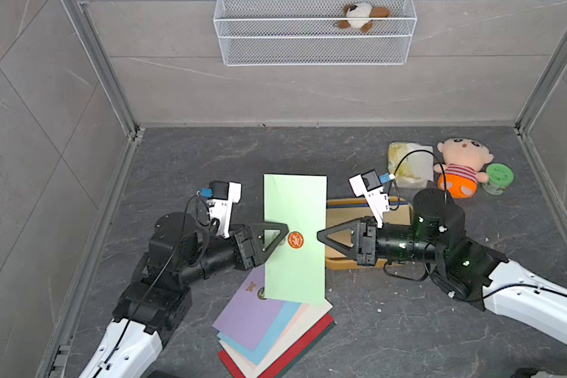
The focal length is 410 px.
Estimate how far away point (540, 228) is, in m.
1.02
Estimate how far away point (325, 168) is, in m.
1.14
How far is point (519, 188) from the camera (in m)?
1.09
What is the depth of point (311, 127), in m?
1.23
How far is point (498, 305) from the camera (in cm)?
54.7
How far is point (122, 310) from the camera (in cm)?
53.8
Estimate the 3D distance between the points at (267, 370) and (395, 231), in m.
0.40
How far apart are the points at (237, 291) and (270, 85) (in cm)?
56.6
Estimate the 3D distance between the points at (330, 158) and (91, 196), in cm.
63.4
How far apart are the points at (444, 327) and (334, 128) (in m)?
0.61
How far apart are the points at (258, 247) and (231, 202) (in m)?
0.08
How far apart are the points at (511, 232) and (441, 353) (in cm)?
35.8
